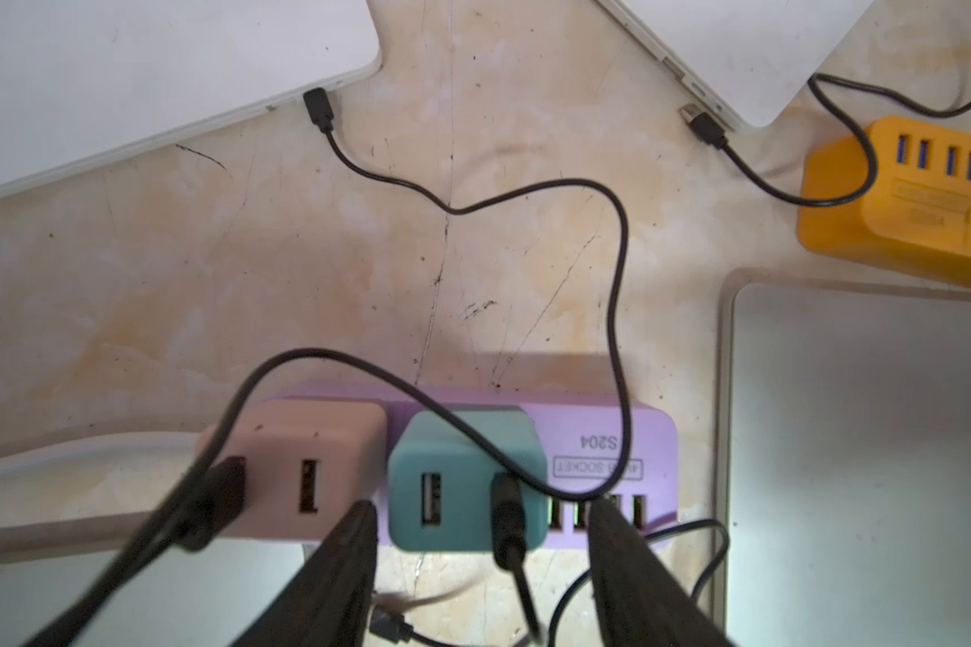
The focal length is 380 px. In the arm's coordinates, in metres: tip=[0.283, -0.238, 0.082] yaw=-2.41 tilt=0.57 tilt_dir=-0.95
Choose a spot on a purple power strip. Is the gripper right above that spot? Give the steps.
Purple power strip: pixel (607, 435)
Spot straight below the gripper: (478, 520)
Offset right in the image ~ 0.051 m
Offset up in the image ~ 0.009 m
Image right, in the arm's axes = (cos(yaw), sin(yaw)) = (cos(-2.41), sin(-2.41)) = (-0.744, -0.668)
Image up, in the arm's axes = (-sin(yaw), cos(yaw)) = (0.668, -0.744)
Move = offset right * image right + offset up * image up = 0.051 * (-0.744, -0.668) + 0.009 * (0.668, -0.744) = (-0.032, -0.041) m
New position = tip + move = (0.283, -0.238) + (-0.032, -0.041) = (0.251, -0.279) m
Distance to move = sqrt((-0.032)**2 + (-0.041)**2) = 0.052 m
Lined up (within 0.02 m)? 0.052 >= 0.02, so no
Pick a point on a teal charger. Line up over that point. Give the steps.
Teal charger: pixel (412, 451)
Spot straight below the gripper: (478, 520)
Offset right in the image ~ -0.016 m
Offset up in the image ~ 0.017 m
Image right, in the arm's axes = (cos(yaw), sin(yaw)) = (cos(-2.41), sin(-2.41)) = (-0.744, -0.668)
Image up, in the arm's axes = (-sin(yaw), cos(yaw)) = (0.668, -0.744)
Move = offset right * image right + offset up * image up = -0.016 * (-0.744, -0.668) + 0.017 * (0.668, -0.744) = (0.023, -0.002) m
New position = tip + move = (0.283, -0.238) + (0.023, -0.002) = (0.306, -0.240) m
Distance to move = sqrt(0.023**2 + (-0.002)**2) = 0.023 m
Lined up before moving (within 0.02 m)? 0.023 >= 0.02, so no
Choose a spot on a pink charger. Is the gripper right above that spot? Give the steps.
Pink charger: pixel (307, 435)
Spot straight below the gripper: (478, 520)
Offset right in the image ~ -0.042 m
Offset up in the image ~ 0.021 m
Image right, in the arm's axes = (cos(yaw), sin(yaw)) = (cos(-2.41), sin(-2.41)) = (-0.744, -0.668)
Image up, in the arm's axes = (-sin(yaw), cos(yaw)) = (0.668, -0.744)
Move = offset right * image right + offset up * image up = -0.042 * (-0.744, -0.668) + 0.021 * (0.668, -0.744) = (0.045, 0.012) m
New position = tip + move = (0.283, -0.238) + (0.045, 0.012) = (0.328, -0.226) m
Distance to move = sqrt(0.045**2 + 0.012**2) = 0.047 m
Lined up (within 0.02 m)? 0.047 >= 0.02, so no
